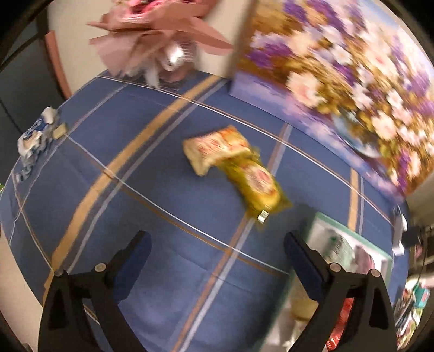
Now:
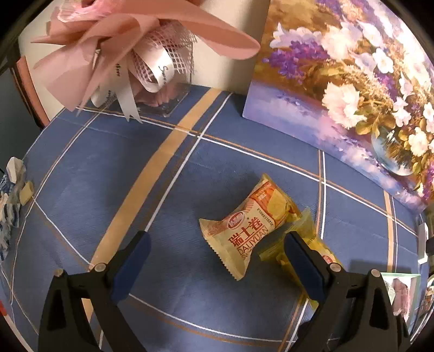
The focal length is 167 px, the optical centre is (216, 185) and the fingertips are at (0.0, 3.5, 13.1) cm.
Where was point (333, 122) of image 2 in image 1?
[296, 101]
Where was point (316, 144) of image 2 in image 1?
[284, 118]
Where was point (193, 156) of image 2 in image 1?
[191, 114]
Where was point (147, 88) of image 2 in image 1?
[165, 68]
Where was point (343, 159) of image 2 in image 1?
[308, 133]
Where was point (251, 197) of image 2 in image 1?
[217, 132]
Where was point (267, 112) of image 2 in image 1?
[246, 92]
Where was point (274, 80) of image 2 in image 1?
[252, 69]
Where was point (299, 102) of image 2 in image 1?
[270, 86]
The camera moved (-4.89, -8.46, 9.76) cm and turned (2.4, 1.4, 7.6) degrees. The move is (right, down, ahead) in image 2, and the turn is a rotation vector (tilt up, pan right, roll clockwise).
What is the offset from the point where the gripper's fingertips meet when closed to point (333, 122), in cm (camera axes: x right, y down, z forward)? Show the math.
Same point in image 1: (296, 101)
Lens distortion: too large to triangulate
Depth by eye ≈ 20.5 cm
Right of the camera ≈ 18.8 cm
Down from the camera ≈ -10.2 cm
From the fingertips = (right, down, depth) - fingertips = (18.8, -10.2, 20.5) - (0.0, 3.5, 13.1) = (18.8, -13.7, 7.4) cm
Between the fingers? no
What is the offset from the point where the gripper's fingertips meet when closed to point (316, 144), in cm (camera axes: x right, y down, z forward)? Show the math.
Same point in image 1: (284, 118)
Lens distortion: too large to triangulate
Depth by eye ≈ 24.5 cm
Right of the camera ≈ 17.4 cm
Down from the camera ≈ -7.2 cm
From the fingertips = (right, down, depth) - fingertips = (17.4, -7.2, 24.5) - (0.0, 3.5, 13.1) = (17.4, -10.7, 11.4) cm
Between the fingers? no
